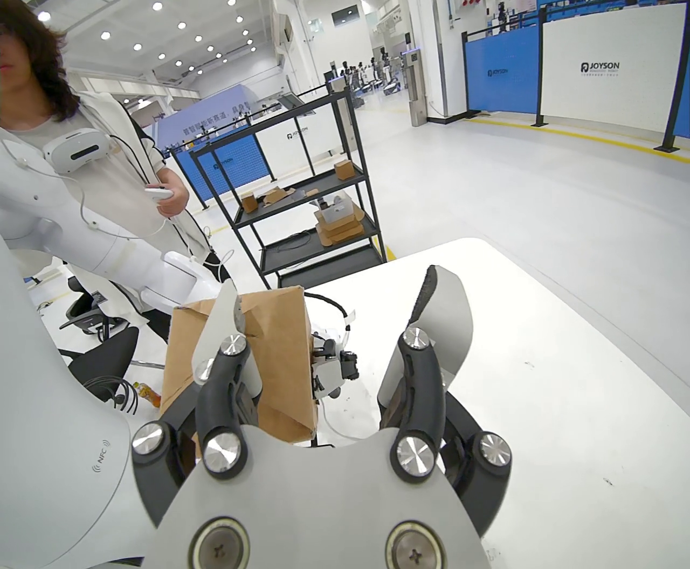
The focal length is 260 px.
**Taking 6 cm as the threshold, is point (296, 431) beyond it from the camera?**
Yes

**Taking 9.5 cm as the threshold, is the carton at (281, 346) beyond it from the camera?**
Yes

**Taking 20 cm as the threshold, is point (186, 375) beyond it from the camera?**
No

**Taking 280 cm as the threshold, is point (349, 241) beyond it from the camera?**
No

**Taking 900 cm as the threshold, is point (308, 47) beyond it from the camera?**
No

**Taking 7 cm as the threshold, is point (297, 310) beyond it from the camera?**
Yes

